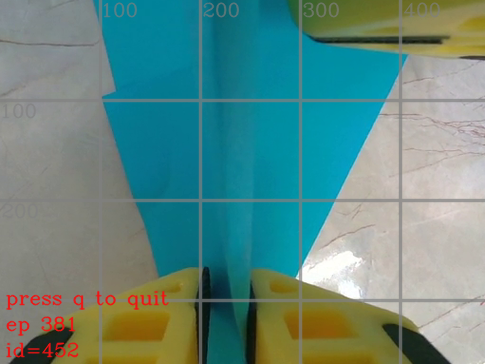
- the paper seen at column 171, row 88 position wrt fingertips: 0.6 inches left, then 1.7 inches up, then 1.1 inches forward.
